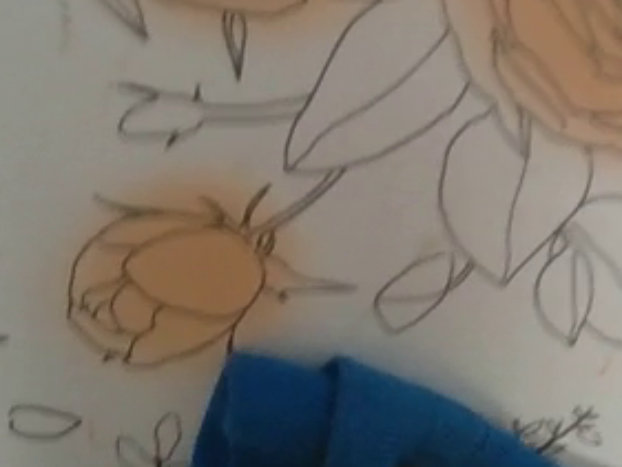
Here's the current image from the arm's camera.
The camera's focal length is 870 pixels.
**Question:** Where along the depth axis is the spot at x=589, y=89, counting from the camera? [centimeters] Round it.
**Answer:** 8 cm

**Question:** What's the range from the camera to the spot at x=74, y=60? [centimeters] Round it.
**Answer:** 8 cm

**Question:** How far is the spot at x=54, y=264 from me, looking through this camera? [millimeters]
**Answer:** 85 mm

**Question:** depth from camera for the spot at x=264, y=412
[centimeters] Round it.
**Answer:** 9 cm

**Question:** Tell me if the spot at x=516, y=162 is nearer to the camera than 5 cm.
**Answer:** nope

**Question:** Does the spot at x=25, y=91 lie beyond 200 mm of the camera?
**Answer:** nope

